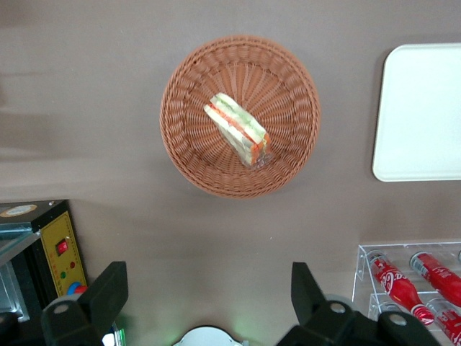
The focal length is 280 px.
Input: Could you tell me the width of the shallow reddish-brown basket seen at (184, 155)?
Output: Roughly 288 mm.
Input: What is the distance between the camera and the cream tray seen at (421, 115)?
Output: Roughly 555 mm.
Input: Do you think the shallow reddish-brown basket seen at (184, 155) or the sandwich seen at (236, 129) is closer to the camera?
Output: The sandwich.
